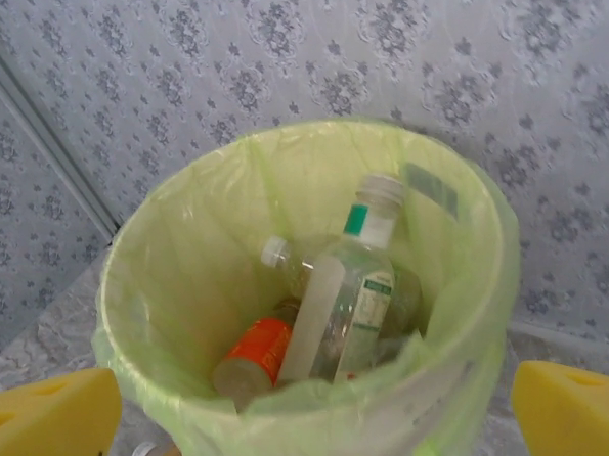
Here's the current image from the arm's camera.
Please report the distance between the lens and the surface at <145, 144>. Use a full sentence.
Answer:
The estimated depth of the surface at <145, 144> from the camera is 61 centimetres.
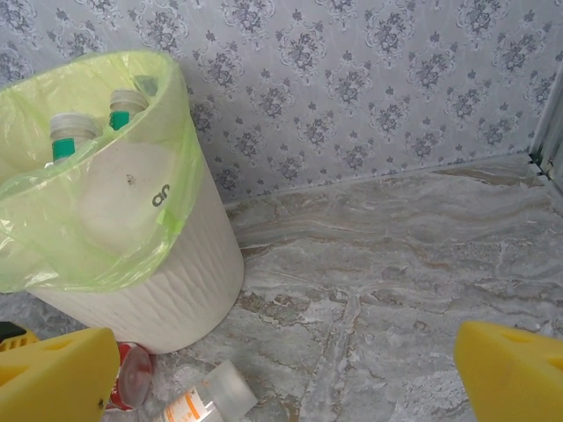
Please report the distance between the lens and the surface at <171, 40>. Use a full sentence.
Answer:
The estimated depth of the surface at <171, 40> from the camera is 45 centimetres.
